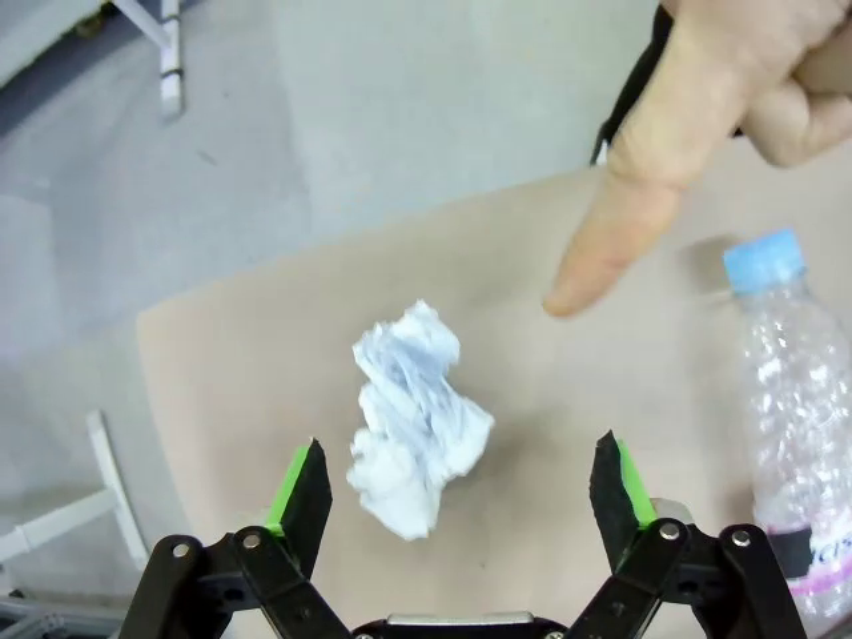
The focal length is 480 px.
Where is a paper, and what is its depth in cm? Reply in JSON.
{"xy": [424, 438], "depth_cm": 16.8}
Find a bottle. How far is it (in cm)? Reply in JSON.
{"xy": [796, 345], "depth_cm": 13.8}
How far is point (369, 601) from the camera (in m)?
0.189
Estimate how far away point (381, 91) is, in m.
1.073
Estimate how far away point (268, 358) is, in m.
0.194
